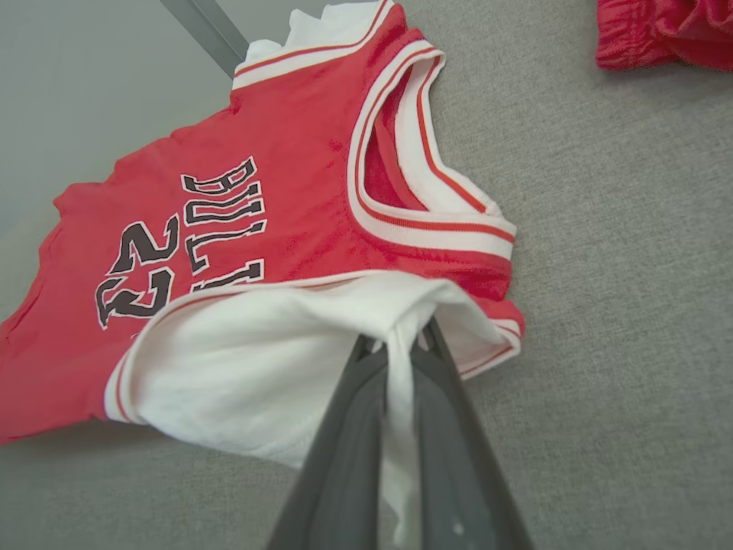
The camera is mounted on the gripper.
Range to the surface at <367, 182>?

Around 8.1 inches

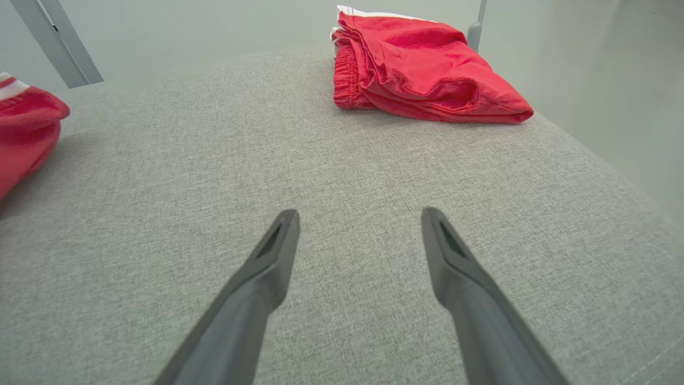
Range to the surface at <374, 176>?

Around 8.4 inches

